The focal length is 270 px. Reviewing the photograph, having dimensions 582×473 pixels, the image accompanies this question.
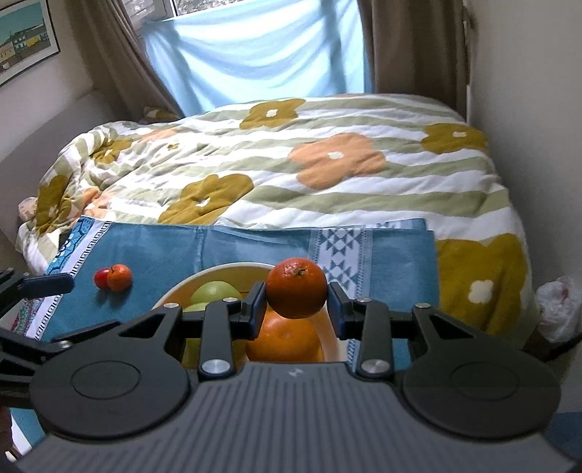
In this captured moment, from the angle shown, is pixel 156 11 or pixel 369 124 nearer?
pixel 369 124

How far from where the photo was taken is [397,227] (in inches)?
12.18

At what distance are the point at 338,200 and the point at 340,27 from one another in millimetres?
1080

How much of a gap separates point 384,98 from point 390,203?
0.632m

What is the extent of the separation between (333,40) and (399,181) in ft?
3.329

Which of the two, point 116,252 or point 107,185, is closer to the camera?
point 116,252

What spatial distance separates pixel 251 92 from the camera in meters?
1.472

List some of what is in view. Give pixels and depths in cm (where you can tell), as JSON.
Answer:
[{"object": "bowl", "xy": [217, 272], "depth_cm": 27.0}, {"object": "small orange", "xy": [296, 287], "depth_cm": 12.7}, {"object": "cloth", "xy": [181, 247], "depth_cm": 35.4}, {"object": "flowered striped quilt", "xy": [326, 174], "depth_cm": 73.2}, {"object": "white plastic bag", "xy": [556, 306]}, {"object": "red fruit", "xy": [100, 278], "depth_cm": 31.3}]

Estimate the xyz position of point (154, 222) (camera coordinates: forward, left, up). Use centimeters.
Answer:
(75.9, 43.1, 0.4)

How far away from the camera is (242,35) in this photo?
1237mm

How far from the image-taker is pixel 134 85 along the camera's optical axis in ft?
4.642

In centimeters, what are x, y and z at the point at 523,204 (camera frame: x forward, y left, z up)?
(65.6, -75.4, 6.2)

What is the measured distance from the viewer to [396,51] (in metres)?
1.014

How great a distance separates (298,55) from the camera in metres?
1.283

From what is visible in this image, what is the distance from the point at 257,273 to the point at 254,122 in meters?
0.960

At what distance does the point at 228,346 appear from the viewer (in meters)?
0.067

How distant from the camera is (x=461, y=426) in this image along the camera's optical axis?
0.032 m

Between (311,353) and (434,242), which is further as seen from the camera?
(434,242)
